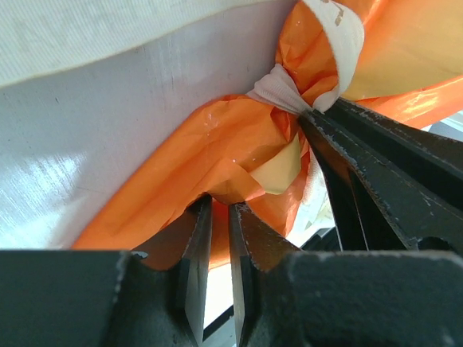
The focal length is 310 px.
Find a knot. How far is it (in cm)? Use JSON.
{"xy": [280, 93], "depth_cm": 13.8}
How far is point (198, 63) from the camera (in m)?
0.127
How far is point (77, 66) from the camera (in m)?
0.095
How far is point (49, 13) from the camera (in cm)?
8.2
